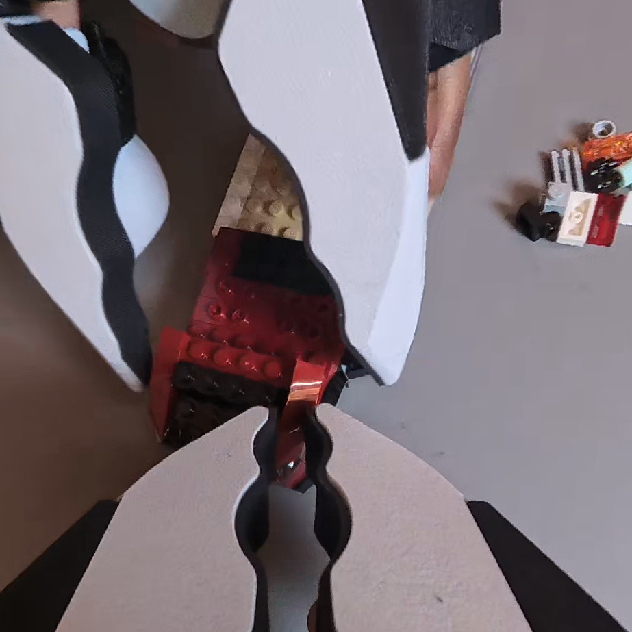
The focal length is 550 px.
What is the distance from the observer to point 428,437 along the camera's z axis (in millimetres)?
170

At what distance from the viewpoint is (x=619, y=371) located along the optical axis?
168 millimetres

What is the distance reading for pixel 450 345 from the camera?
18.2 cm

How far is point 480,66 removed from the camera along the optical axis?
0.731 feet

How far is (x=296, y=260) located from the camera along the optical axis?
0.584 ft

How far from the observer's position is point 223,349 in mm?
157

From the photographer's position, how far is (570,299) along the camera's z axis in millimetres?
180

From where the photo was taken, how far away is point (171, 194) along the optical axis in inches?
9.10

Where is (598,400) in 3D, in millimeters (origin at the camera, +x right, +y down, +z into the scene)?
(84, 27, 165)

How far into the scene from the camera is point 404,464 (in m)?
0.101

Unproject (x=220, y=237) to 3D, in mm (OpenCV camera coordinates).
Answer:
(-31, -22, 187)
